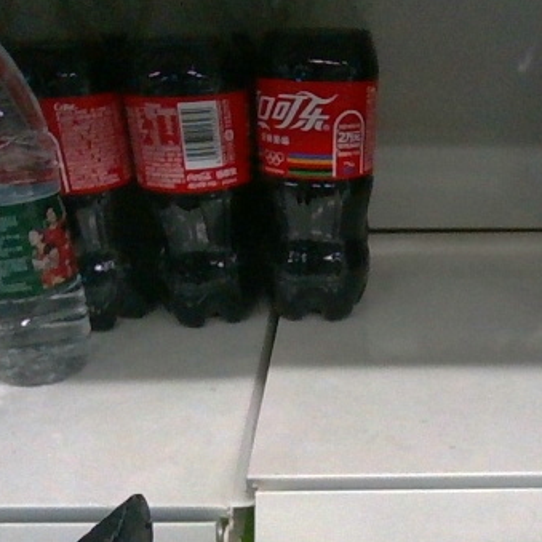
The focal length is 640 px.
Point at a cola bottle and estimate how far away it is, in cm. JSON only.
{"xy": [317, 66], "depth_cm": 37.5}
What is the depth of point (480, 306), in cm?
48.4
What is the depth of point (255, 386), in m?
0.405
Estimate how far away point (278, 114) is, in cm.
38.8
